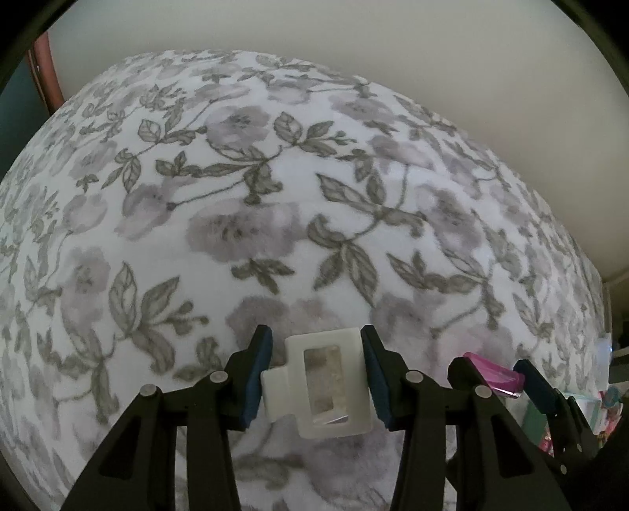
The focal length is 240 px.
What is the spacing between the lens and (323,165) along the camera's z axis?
18.2cm

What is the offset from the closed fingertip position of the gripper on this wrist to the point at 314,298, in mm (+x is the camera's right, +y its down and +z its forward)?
(1, -18, 15)

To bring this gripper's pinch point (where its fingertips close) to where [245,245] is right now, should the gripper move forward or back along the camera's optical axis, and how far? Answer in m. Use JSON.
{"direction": "forward", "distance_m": 0.019}

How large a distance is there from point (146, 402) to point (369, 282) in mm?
139

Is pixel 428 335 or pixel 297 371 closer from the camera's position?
pixel 297 371

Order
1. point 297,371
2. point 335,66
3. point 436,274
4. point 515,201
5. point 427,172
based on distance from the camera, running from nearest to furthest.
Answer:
point 297,371
point 436,274
point 427,172
point 515,201
point 335,66

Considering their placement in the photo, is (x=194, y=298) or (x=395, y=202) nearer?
(x=194, y=298)

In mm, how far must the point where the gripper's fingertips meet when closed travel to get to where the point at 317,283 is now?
32

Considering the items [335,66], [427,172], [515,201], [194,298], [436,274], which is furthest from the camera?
[335,66]

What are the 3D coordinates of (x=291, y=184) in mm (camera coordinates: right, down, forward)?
(-17, -63, 171)

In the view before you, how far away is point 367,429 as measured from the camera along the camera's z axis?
0.095m

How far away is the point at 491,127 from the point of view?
0.815 ft

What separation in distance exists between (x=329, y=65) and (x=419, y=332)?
37.3 cm

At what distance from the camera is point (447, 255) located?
171mm

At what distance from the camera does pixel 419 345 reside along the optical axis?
14.5 centimetres

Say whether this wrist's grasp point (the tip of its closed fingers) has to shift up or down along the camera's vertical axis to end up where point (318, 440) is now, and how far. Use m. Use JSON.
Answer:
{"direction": "down", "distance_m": 0.065}

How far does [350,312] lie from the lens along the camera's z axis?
14.6 centimetres

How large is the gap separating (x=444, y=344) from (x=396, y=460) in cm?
8.8

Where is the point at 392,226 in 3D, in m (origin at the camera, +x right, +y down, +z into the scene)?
(0.059, -0.032, 0.171)

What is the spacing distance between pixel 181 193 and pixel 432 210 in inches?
7.99

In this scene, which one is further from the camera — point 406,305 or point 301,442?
point 406,305

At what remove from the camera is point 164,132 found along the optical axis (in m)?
0.176

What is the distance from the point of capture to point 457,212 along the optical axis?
18.9cm

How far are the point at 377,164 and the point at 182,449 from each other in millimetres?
259

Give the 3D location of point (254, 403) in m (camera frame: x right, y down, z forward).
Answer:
(-0.022, 0.051, 0.080)

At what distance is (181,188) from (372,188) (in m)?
0.150

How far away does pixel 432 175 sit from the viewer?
0.201m
